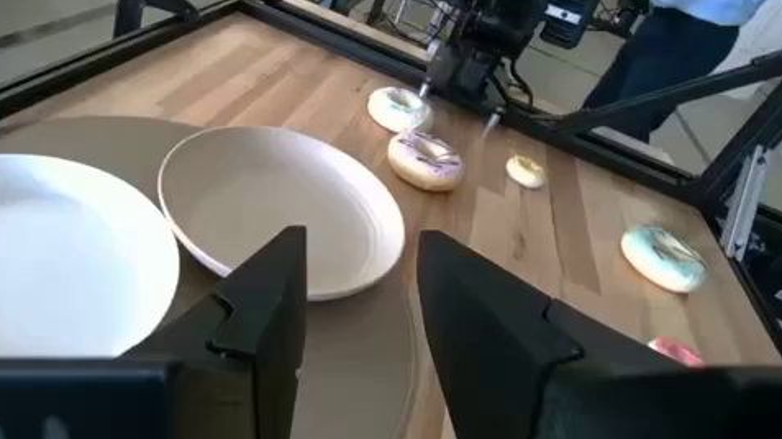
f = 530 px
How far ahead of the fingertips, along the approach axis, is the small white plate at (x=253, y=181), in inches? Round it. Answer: About 14 in along the axis.
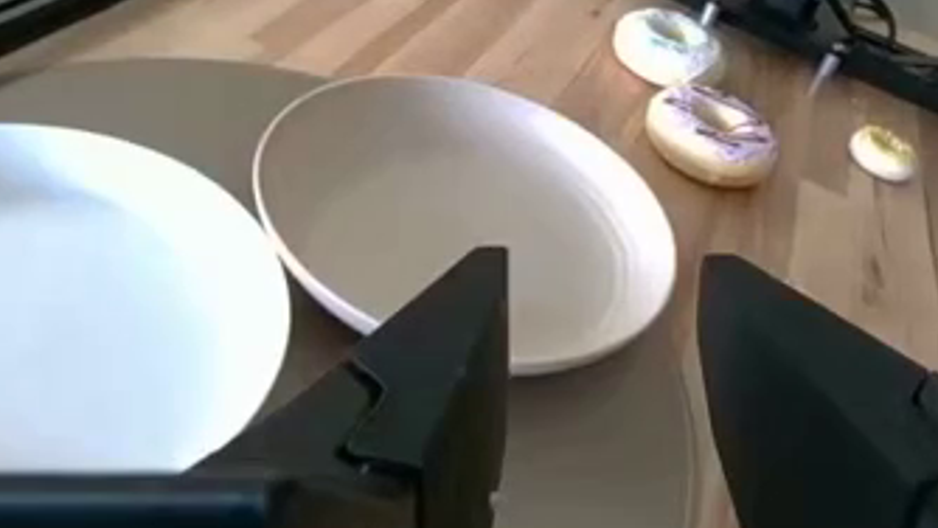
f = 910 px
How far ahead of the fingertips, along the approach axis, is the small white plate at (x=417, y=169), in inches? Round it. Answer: About 14 in along the axis.
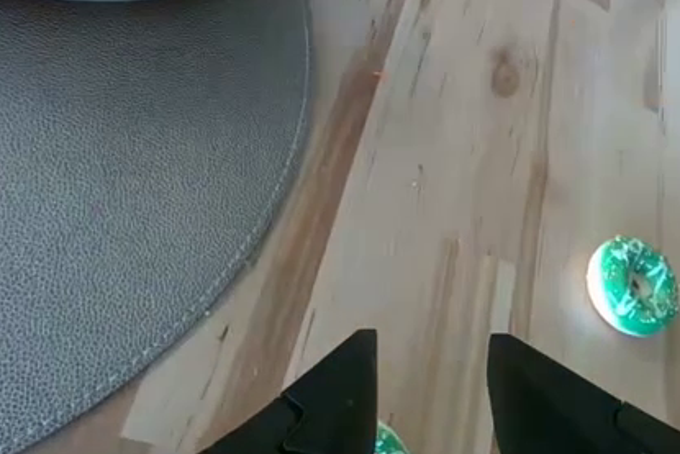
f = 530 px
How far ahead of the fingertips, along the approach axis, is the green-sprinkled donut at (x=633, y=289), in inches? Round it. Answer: About 5 in along the axis.
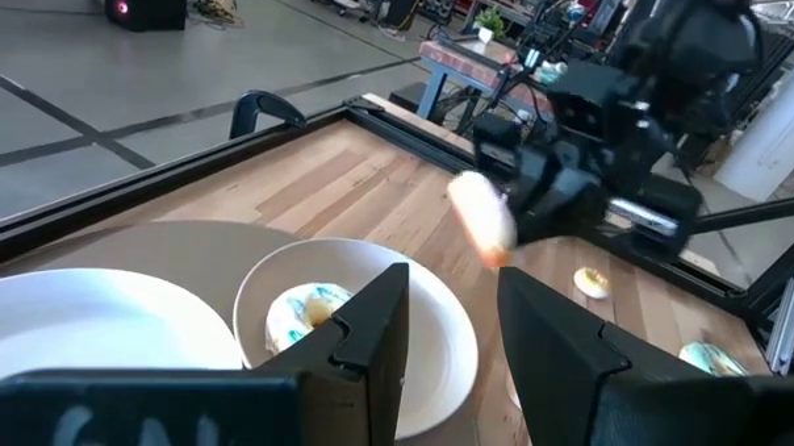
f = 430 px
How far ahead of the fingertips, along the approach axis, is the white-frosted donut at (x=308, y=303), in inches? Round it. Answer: About 8 in along the axis.
